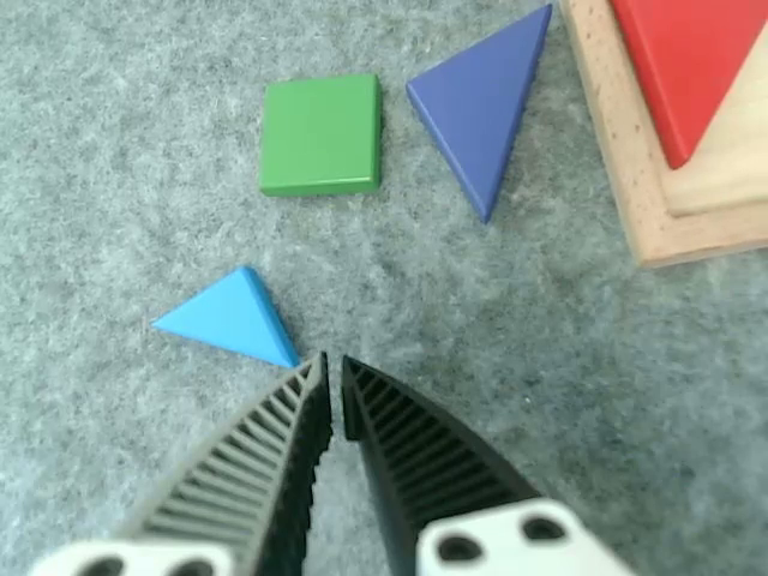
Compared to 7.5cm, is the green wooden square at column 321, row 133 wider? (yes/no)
No

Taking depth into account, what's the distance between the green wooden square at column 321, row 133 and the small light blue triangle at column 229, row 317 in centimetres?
About 6.1cm

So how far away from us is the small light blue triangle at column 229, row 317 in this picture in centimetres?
About 16.2cm

